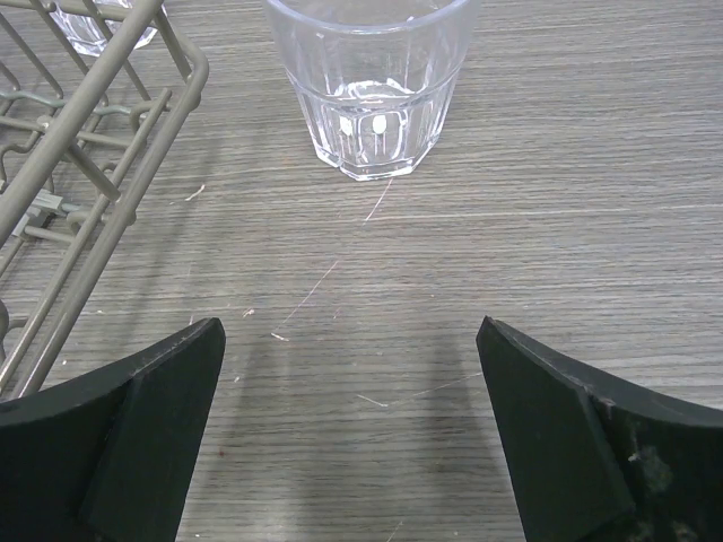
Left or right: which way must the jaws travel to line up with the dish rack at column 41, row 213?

left

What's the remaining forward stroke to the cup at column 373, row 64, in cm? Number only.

7.5

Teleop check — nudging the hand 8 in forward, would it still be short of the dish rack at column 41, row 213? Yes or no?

no

